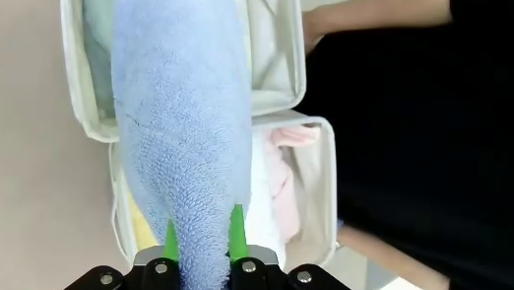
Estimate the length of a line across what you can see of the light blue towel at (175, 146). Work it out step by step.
True span ~ 6.1 cm
Endpoints: (122, 153), (251, 138)
Apparent span = sqrt((251 - 122)**2 + (153 - 138)**2) = 130 px
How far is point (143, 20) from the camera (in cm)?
17.8
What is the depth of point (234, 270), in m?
0.112
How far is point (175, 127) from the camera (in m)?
0.152
